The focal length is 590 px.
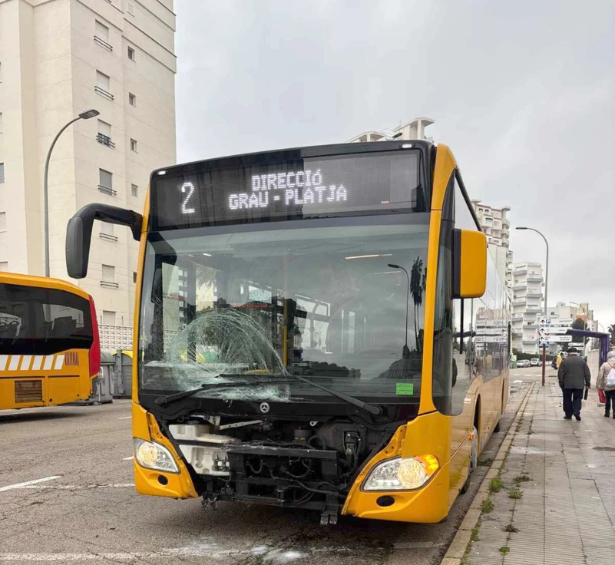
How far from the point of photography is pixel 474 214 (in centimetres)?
727

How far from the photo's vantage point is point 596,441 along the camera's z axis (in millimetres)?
10617

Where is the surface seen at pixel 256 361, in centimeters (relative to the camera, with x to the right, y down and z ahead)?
(-39, 60, 443)

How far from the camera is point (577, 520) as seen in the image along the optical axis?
5551 mm

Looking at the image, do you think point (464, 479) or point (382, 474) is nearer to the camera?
point (382, 474)

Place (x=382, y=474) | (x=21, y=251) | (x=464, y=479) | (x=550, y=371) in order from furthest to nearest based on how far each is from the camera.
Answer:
(x=550, y=371), (x=21, y=251), (x=464, y=479), (x=382, y=474)

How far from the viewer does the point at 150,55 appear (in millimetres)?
38438

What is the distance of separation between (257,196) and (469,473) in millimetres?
4074

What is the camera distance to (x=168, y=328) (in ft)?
15.6

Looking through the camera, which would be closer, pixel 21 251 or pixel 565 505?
pixel 565 505

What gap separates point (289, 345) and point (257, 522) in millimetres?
1969

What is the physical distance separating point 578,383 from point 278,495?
36.4ft

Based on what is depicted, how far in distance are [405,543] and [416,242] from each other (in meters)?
2.50

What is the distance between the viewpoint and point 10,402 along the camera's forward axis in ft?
43.8

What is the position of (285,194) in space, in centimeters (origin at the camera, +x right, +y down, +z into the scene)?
(-18, -70, 467)

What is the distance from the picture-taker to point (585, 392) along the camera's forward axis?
18.2 meters

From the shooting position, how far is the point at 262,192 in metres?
4.73

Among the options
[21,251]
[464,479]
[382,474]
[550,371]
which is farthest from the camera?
[550,371]

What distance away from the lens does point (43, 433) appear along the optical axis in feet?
39.2

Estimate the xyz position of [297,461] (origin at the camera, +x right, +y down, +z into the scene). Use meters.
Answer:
(-0.07, 1.30, 4.27)

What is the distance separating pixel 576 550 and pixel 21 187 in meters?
32.8

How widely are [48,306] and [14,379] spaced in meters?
1.88
